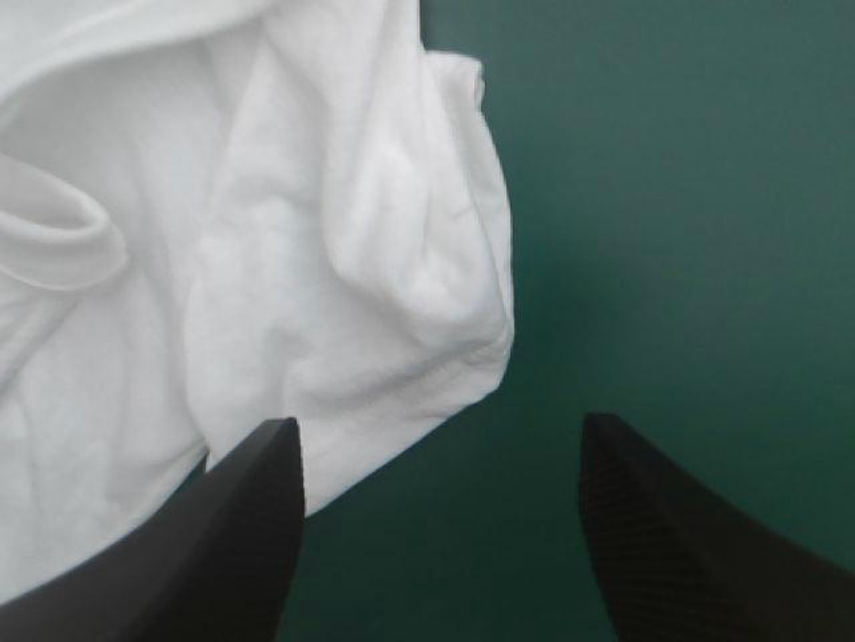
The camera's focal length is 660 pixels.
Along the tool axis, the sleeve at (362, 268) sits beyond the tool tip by 6.1 centimetres.
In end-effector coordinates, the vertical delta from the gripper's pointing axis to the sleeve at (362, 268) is 1.7 centimetres up.
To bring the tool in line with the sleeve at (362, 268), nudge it left.
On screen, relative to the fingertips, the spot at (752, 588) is lower.
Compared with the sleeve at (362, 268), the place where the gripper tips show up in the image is lower.
